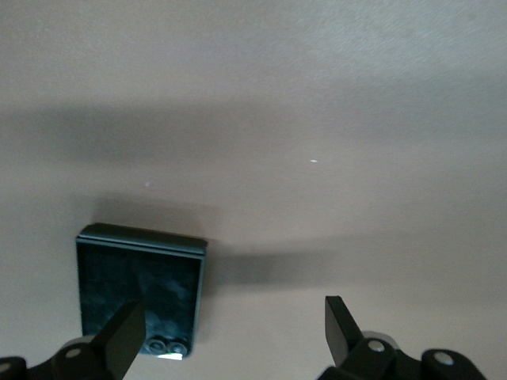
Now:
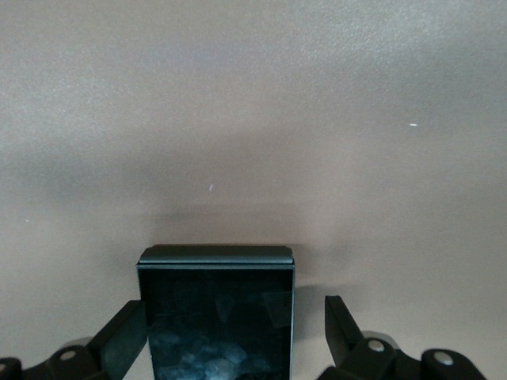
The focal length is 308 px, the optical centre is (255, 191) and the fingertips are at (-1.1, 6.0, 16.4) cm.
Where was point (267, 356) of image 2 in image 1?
[177, 324]
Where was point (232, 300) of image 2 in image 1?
[152, 277]
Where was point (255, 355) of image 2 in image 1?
[167, 321]
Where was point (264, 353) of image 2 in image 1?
[175, 321]
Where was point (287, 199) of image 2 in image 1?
[208, 203]
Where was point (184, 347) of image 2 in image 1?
[109, 308]
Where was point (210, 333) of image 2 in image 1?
[131, 300]
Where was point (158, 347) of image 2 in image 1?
[88, 305]
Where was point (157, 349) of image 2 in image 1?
[86, 307]
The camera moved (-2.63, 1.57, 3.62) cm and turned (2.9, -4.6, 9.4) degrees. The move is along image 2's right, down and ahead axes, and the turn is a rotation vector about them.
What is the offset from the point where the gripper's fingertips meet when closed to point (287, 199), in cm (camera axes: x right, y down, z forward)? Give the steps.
Same point in image 1: (208, 203)
Lens distortion: small
Corrected for the turn = (208, 203) rotated by (-2.9, 4.6, -9.4) degrees = (237, 224)
Parallax in x = 237 - 287 = -50 px
Pixels from centre = 237 - 255 = -18 px
Depth = (focal length * move right - pixels from centre * move ahead) / parallax = (308 * (-2.63) - (-18) * 3.62) / (-50) = (-810.04 - (-65.16)) / (-50) = -744.88 / (-50) = 14.9 cm
Right of the camera = (x - centre x) * depth / focal length = (287 - 255) * 14.9 / 308 = 1.5 cm
Down from the camera = (y - centre y) * depth / focal length = (199 - 191) * 14.9 / 308 = 0.4 cm
Offset = (right, down, depth) - fingertips = (1.5, 0.4, 14.9) - (-1.1, 6.0, 16.4) = (2.6, -5.6, -1.5) cm
Between the fingers? no
